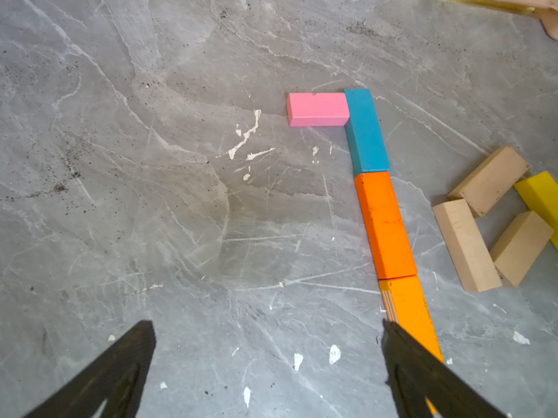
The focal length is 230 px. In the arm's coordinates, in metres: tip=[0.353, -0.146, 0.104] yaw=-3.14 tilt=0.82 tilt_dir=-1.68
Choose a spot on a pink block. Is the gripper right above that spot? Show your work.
Pink block: pixel (318, 108)
Spot straight below the gripper: (249, 314)
Offset right in the image: about 0.065 m
Offset up in the image: about 0.178 m
Image right, in the arm's axes = (cos(yaw), sin(yaw)) = (cos(-3.14), sin(-3.14)) = (-1.000, -0.002)
Image up, in the arm's axes = (-sin(yaw), cos(yaw)) = (0.002, -1.000)
Move = offset right * image right + offset up * image up = 0.065 * (-1.000, -0.002) + 0.178 * (0.002, -1.000) = (-0.065, -0.178) m
Goal = tip + move = (0.353, -0.146) + (-0.065, -0.178) = (0.288, -0.324) m
Length of the move = sqrt((-0.065)^2 + (-0.178)^2) = 0.189 m
Lined up (within 0.02 m)? 0.189 >= 0.02, so no
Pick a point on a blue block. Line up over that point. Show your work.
Blue block: pixel (367, 130)
Spot straight below the gripper: (249, 314)
Offset right in the image: about 0.113 m
Offset up in the image: about 0.158 m
Image right, in the arm's axes = (cos(yaw), sin(yaw)) = (cos(-3.14), sin(-3.14)) = (-1.000, -0.002)
Image up, in the arm's axes = (-sin(yaw), cos(yaw)) = (0.002, -1.000)
Move = offset right * image right + offset up * image up = 0.113 * (-1.000, -0.002) + 0.158 * (0.002, -1.000) = (-0.113, -0.158) m
Goal = tip + move = (0.353, -0.146) + (-0.113, -0.158) = (0.240, -0.304) m
Length of the move = sqrt((-0.113)^2 + (-0.158)^2) = 0.194 m
Lined up already (within 0.02 m)? 0.194 >= 0.02, so no
